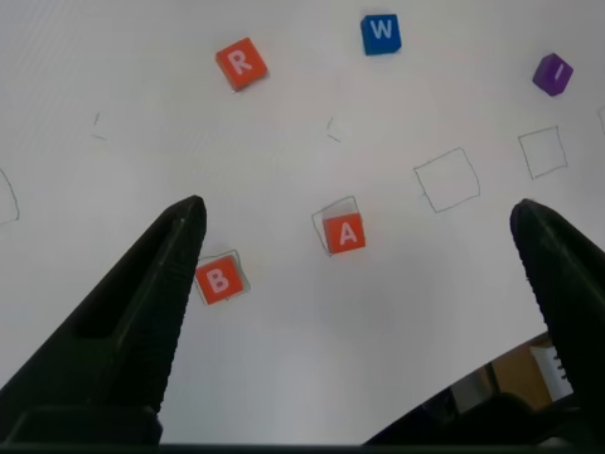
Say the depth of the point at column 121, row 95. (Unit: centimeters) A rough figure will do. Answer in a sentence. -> From the lens, the point at column 121, row 95 is about 32 cm away.
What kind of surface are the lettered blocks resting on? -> They are on a plain white surface with some thin outlines drawn on it.
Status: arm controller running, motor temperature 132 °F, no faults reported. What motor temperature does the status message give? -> 132 °F
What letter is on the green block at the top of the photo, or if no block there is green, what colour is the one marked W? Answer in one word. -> Blue
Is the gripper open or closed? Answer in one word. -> Open
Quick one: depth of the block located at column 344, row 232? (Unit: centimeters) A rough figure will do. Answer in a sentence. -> The block located at column 344, row 232 appears at a camera distance of 34 cm.
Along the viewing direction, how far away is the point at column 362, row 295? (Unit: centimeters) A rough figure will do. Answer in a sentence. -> Measured from the camera, the point at column 362, row 295 is 36 cm away.
